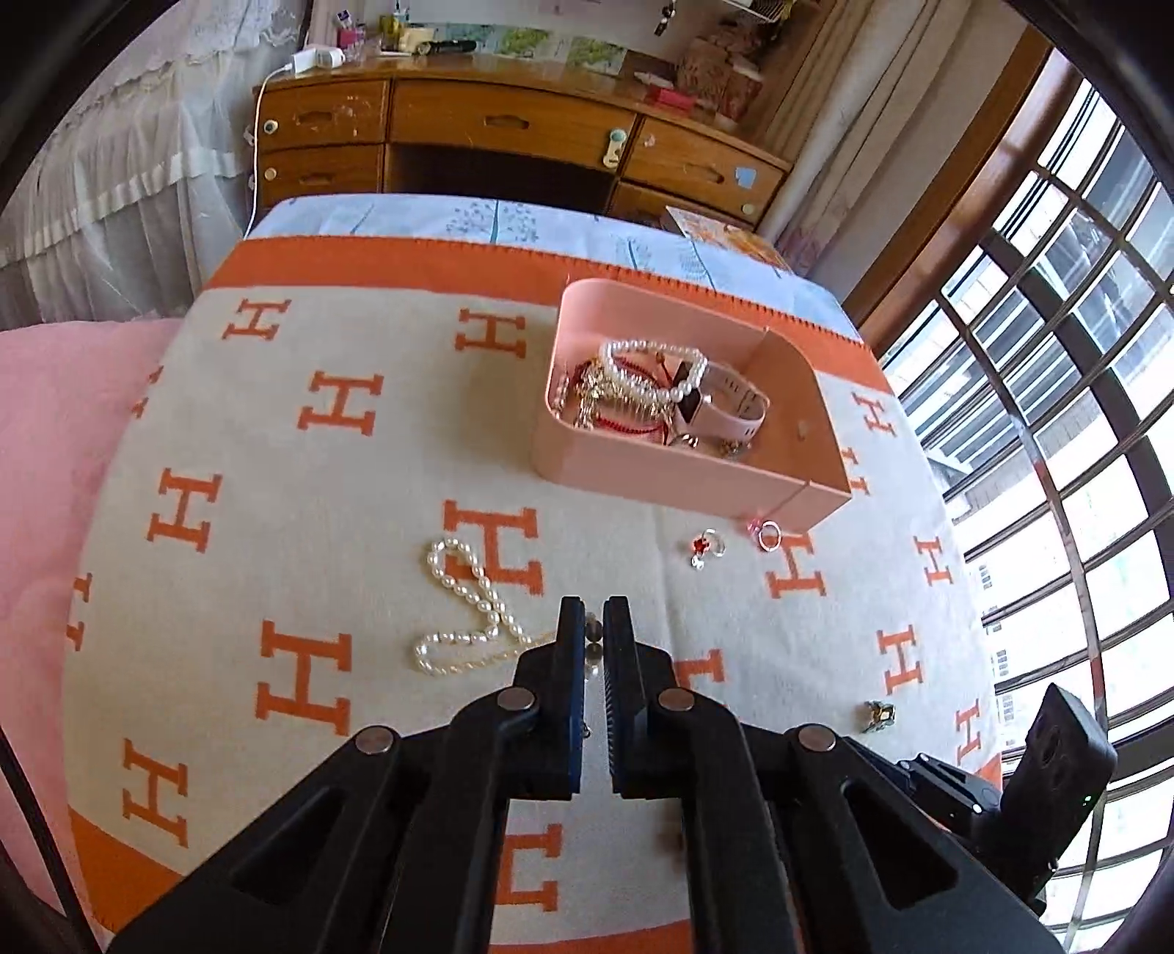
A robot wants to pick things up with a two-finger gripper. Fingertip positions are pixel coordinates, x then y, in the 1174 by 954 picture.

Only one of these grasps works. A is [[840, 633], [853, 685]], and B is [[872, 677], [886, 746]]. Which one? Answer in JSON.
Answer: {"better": "B", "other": "misses"}

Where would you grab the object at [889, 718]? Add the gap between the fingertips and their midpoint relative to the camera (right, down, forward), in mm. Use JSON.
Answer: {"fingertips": [[875, 684], [878, 744]], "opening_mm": 39, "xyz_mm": [177, 131, 209]}

